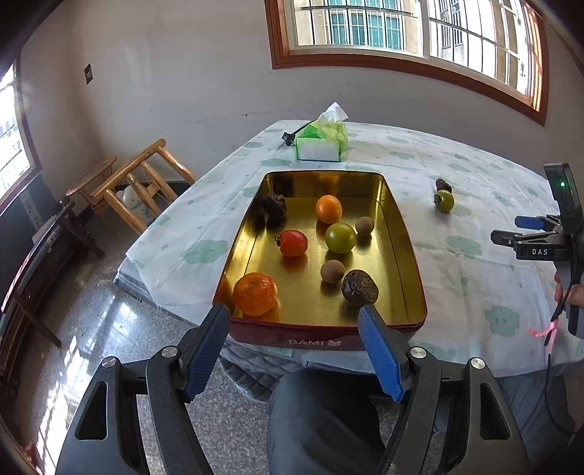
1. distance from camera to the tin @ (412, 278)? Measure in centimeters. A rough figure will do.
approximately 18 centimeters
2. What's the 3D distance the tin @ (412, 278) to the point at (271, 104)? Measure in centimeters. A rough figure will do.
approximately 115 centimeters
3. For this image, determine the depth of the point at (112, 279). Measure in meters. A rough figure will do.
approximately 1.10 meters
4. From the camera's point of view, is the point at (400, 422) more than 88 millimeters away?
no
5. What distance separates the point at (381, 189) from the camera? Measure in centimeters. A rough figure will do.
approximately 30 centimeters
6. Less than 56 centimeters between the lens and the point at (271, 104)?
no
